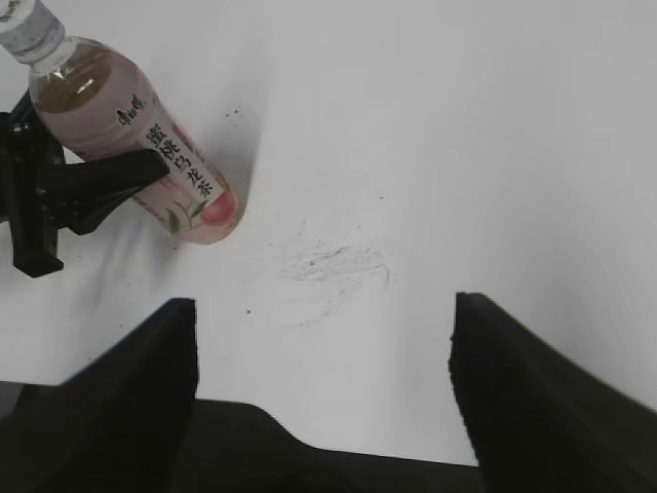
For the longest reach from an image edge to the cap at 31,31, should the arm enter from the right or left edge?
right
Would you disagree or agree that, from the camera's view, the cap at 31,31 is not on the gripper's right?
agree
